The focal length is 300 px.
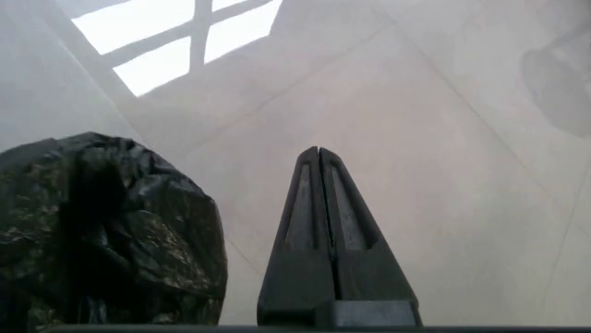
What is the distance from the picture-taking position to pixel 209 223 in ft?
0.966

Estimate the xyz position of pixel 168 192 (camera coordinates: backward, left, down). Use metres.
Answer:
(-0.275, 0.114, 0.023)

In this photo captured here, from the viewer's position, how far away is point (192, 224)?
28.3 centimetres

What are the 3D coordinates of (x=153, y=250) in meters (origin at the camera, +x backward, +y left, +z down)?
(-0.263, 0.122, 0.073)

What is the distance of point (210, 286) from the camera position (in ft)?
0.916

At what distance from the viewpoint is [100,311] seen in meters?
0.271

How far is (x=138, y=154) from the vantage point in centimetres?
28.0

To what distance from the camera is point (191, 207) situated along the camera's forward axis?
28.5 cm

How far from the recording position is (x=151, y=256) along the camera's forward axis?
26.2cm

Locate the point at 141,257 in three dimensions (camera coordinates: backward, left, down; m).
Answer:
(-0.260, 0.131, 0.078)

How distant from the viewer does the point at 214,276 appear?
0.285 m

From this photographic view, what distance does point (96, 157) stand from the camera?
0.266 metres
